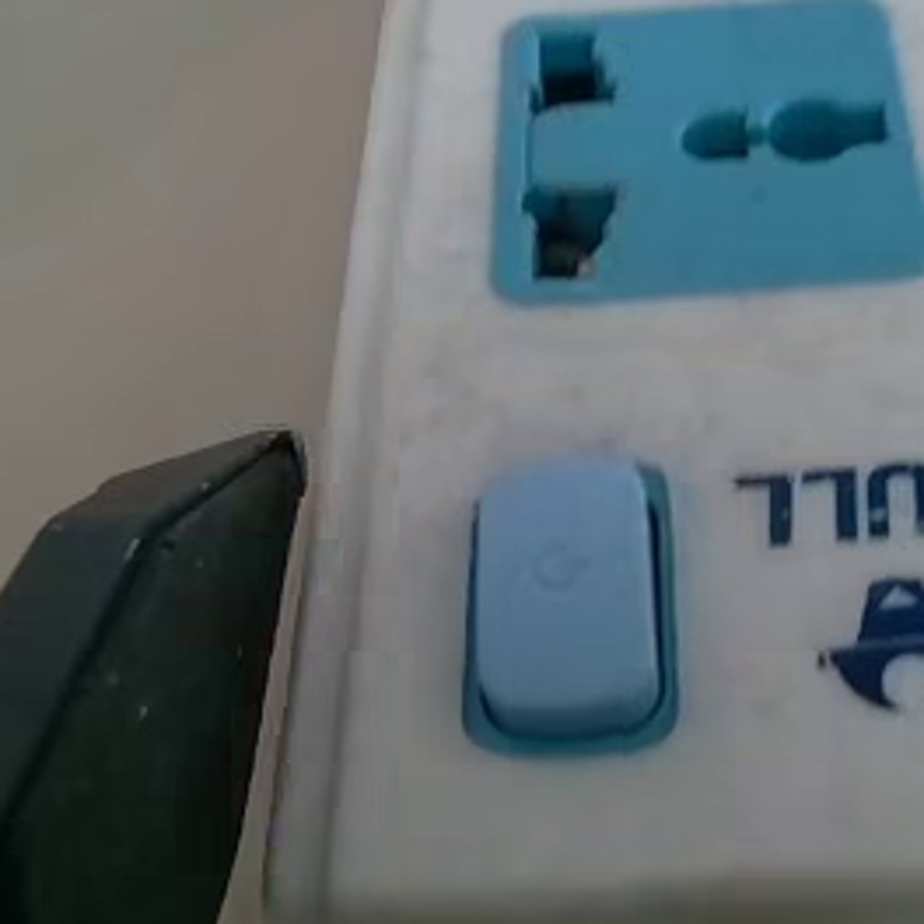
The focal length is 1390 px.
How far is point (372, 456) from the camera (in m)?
0.09
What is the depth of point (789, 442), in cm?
9.0
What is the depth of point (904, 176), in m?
0.10
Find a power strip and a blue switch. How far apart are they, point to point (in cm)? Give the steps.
Power strip: pixel (750, 677), depth ≈ 7.8 cm
Blue switch: pixel (572, 642), depth ≈ 7.6 cm
Gap across the image ≈ 1.0 cm
Depth gap = 7.8 - 7.6 = 0.2 cm
Straight-line distance = sqrt(gap across the image^2 + depth gap^2) = sqrt(1.0^2 + 0.2^2) = 1.0 cm
